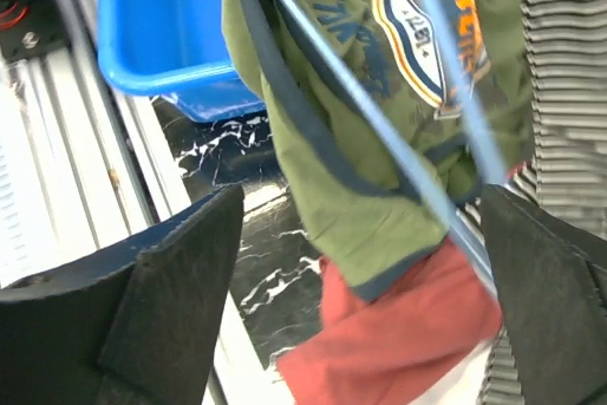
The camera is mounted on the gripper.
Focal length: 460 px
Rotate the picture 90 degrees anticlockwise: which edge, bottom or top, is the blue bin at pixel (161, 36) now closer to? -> bottom
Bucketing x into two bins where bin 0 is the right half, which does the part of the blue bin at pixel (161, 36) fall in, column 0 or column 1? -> column 1
